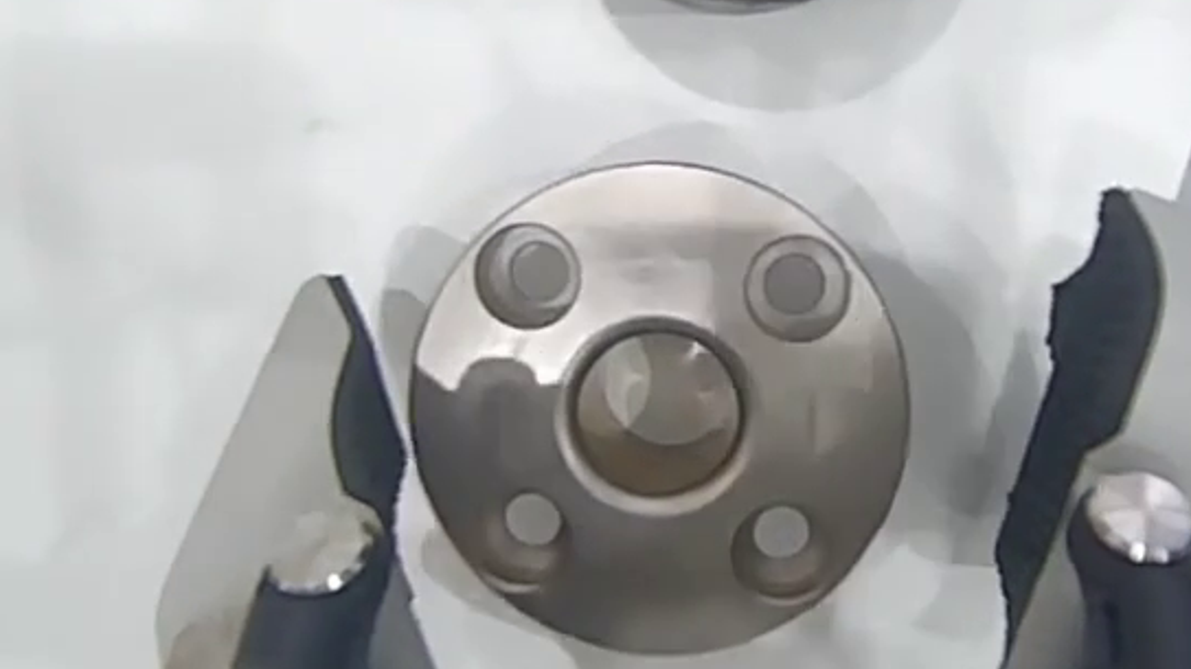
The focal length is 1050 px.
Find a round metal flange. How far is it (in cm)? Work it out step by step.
Position in the image: (663, 450)
Edges: (659, 165), (659, 652)
Span in the image = 652 - 165 = 487 px
True span ≈ 5.6 cm
Depth = focal length * true span / span in the image = 1050 * 5.6 / 487 = 12.1 cm
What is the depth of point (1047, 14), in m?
0.132
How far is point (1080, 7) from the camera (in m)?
0.132
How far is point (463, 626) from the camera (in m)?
0.140
